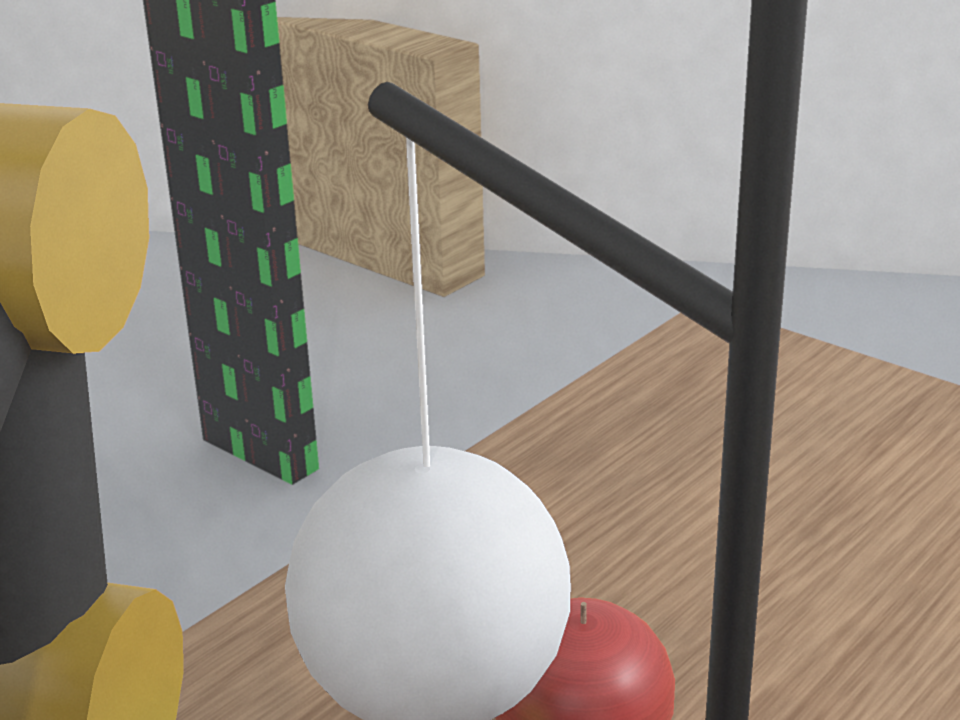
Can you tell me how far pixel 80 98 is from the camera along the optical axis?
3.007 metres

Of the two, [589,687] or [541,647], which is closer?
[541,647]

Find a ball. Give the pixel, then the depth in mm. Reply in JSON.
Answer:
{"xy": [428, 588], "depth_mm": 311}

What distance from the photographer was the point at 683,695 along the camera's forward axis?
0.712 meters

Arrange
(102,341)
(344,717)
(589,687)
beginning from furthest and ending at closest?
(344,717), (589,687), (102,341)

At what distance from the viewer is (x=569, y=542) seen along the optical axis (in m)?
0.824

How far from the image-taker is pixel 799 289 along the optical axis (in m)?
2.801

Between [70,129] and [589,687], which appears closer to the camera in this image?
[70,129]

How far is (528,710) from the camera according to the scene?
24.75 inches

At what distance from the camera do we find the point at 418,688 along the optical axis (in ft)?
1.036

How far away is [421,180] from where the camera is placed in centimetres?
272.0

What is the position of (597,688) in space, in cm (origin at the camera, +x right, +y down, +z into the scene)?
(5.0, 13.9, 62.2)

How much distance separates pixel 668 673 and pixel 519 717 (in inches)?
2.72

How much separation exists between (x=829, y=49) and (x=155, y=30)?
1268 mm

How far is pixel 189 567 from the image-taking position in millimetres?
2075

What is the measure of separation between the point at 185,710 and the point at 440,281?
2.107 meters

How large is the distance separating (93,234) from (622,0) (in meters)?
2.400

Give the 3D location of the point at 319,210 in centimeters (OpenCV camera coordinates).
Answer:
(-32.3, -30.1, 295.0)
